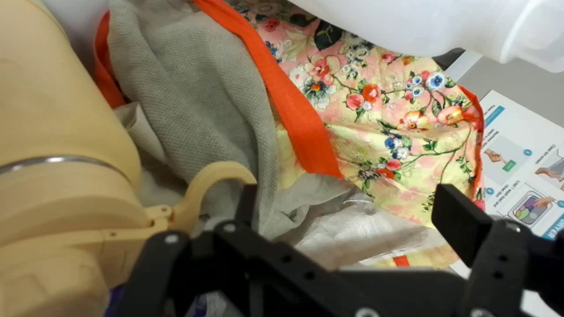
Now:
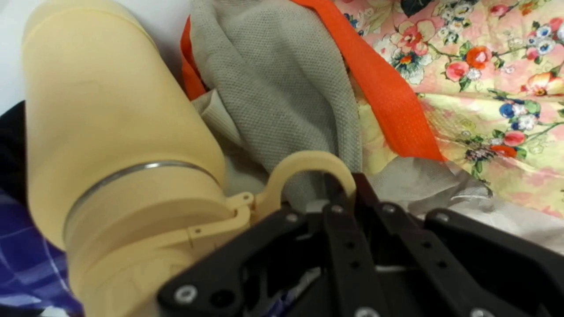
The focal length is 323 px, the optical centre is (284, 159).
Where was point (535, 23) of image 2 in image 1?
[411, 72]
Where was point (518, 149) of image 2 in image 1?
[395, 173]
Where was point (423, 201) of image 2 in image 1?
[321, 204]
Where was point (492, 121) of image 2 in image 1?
[379, 151]
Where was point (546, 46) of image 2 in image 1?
[418, 90]
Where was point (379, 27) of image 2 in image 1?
[295, 56]
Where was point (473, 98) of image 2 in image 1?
[367, 131]
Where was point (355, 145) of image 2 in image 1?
[273, 167]
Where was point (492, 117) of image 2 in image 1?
[379, 147]
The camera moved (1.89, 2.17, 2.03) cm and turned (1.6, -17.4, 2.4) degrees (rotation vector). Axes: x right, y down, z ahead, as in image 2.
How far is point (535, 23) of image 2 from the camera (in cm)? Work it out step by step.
Match in image 1: (411, 72)
Lens distortion: small
With the camera's turn undone = (411, 72) rotated by (-1.6, 17.4, -2.4) degrees = (538, 58)
Parallax in y = 58 - 23 = 35 px
Pixels from centre = 58 - 159 = -101 px
Depth = (focal length * move down - pixels from centre * move ahead) / parallax = (323 * 2.17 - (-101) * 2.03) / 35 = (700.91 - (-205.03)) / 35 = 905.94 / 35 = 25.9 cm
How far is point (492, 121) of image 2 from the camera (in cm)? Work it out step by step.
Match in image 1: (379, 151)
Lens distortion: small
With the camera's turn undone = (379, 151) rotated by (-1.6, 17.4, -2.4) degrees = (500, 153)
Parallax in y = 153 - 121 = 32 px
Pixels from centre = 153 - 159 = -6 px
Depth = (focal length * move down - pixels from centre * move ahead) / parallax = (323 * 2.17 - (-6) * 2.03) / 32 = (700.91 - (-12.18)) / 32 = 713.09 / 32 = 22.3 cm
